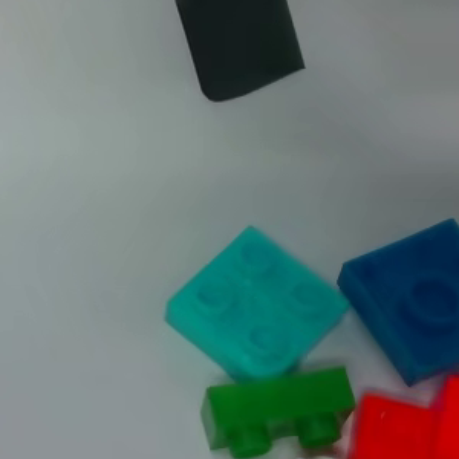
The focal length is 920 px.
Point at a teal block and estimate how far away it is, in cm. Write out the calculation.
Location: (254, 309)
Opposite edges: (209, 263), (301, 355)
Span in pixels = √((301 - 209)² + (355 - 263)²) = 130 px
Real span ≈ 3.1 cm
Depth = focal length × real span / span in pixels = 920 × 3.1 / 130 = 21.9 cm
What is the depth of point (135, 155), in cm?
25.3
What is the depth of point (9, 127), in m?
0.258
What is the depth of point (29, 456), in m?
0.209
